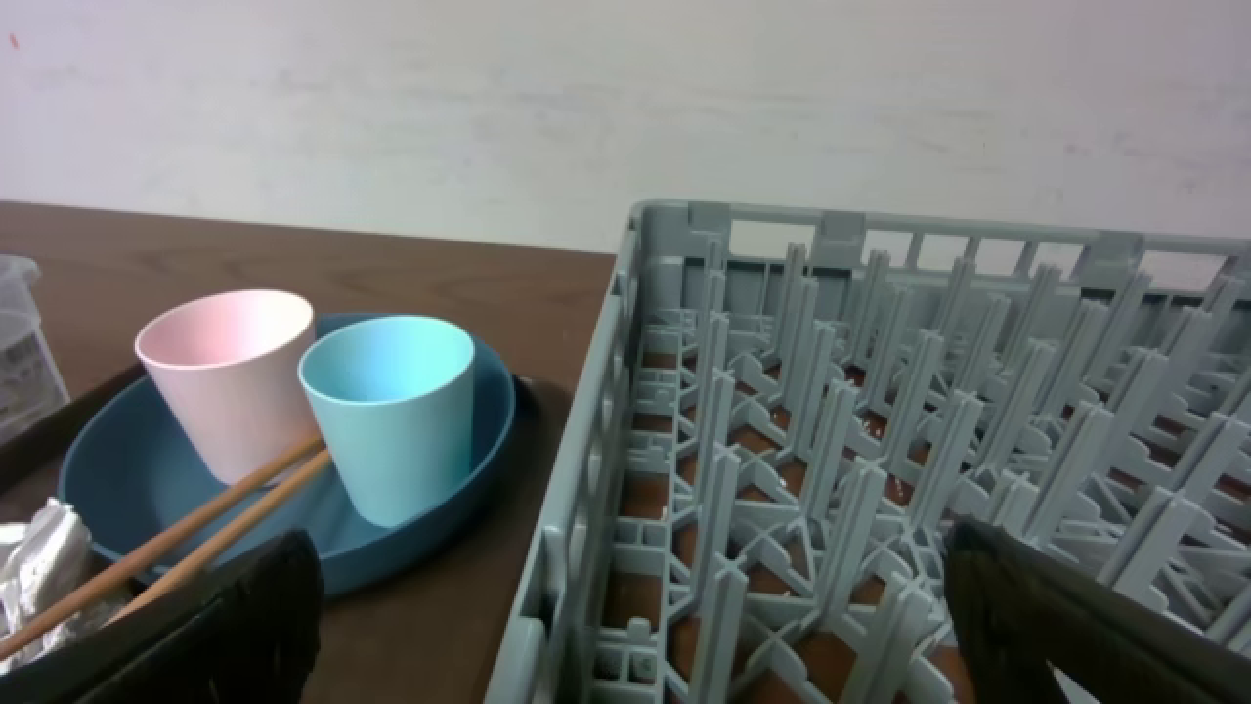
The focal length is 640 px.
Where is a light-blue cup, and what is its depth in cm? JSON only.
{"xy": [388, 368], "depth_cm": 31.4}
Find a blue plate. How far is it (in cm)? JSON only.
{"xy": [137, 480], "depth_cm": 30.6}
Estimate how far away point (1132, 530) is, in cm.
27.5
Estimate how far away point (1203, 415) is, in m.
0.410
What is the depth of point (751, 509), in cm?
30.7
